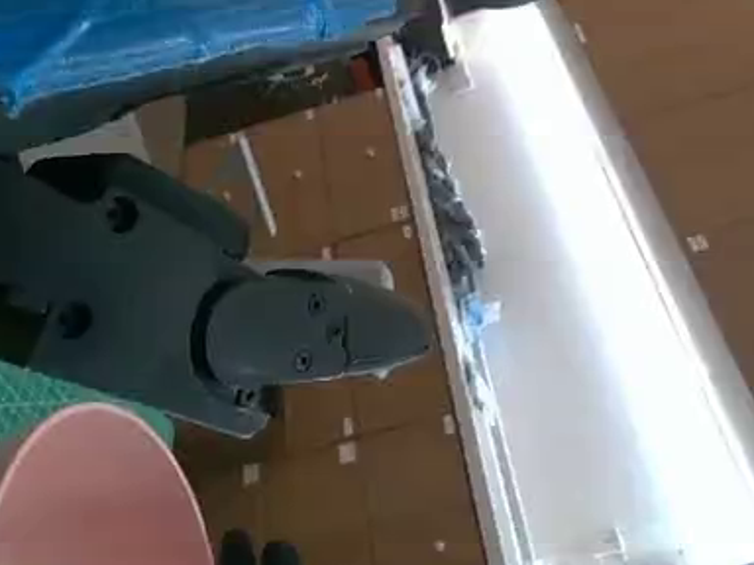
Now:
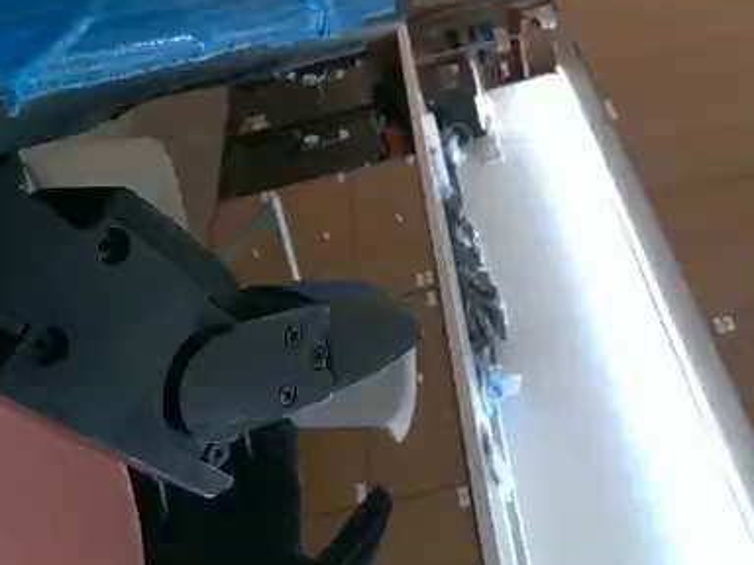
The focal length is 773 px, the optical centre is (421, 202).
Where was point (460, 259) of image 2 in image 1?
[434, 192]
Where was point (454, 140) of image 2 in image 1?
[422, 70]
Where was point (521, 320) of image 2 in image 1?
[496, 246]
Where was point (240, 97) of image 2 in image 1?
hidden
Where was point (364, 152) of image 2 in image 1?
[331, 87]
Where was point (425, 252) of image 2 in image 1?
[398, 186]
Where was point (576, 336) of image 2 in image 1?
[552, 261]
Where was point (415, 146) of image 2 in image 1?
[383, 79]
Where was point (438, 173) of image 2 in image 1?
[408, 105]
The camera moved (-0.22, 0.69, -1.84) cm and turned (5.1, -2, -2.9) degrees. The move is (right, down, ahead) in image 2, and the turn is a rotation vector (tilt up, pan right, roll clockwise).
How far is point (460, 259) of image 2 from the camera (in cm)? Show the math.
Same point in image 1: (434, 192)
Lens distortion: small
With the camera's turn undone = (434, 192) rotated by (-5.1, 2, 2.9) degrees = (460, 262)
Parallax in y = 262 - 259 = 3 px, too small to triangulate
Depth by eye ~ 282.7 cm
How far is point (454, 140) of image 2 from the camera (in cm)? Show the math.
Same point in image 1: (422, 70)
Lens distortion: small
With the camera's turn undone = (422, 70) rotated by (-5.1, 2, 2.9) degrees = (454, 141)
Parallax in y = 141 - 140 = 1 px, too small to triangulate
Depth by eye ~ 337.6 cm
